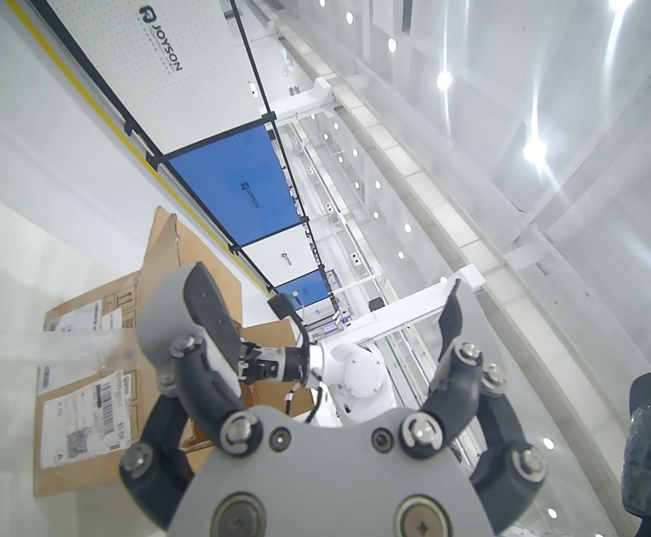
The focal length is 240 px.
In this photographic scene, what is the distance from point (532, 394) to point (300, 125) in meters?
14.676

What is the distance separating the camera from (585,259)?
6360 mm

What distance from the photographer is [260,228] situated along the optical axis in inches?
128.75

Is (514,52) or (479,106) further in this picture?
(479,106)

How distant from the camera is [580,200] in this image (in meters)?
5.966

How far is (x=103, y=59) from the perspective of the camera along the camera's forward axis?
1.457m

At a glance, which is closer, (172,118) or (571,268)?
(172,118)

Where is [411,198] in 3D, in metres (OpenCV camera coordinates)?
(3.287, -2.908, 10.027)

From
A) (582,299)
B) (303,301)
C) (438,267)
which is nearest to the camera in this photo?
(303,301)

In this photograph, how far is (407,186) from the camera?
1002.1 centimetres

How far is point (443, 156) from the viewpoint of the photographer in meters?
9.185

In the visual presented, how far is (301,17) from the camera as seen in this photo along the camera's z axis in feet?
38.708

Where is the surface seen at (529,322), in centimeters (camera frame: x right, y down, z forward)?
(619.0, 169.7, 741.1)

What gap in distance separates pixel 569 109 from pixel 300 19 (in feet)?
43.841

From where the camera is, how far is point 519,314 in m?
7.529

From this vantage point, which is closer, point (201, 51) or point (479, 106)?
point (201, 51)

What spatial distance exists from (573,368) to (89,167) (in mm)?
10758

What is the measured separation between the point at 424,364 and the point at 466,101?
31.674 feet

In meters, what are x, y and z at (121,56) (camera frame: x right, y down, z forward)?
(-1.426, -1.435, 1.486)

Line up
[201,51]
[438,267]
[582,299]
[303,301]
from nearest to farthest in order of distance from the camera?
[201,51]
[303,301]
[582,299]
[438,267]

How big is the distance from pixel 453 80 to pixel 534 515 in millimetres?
15535

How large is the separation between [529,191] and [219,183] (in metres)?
8.780

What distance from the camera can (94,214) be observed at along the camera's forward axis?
49.39 inches
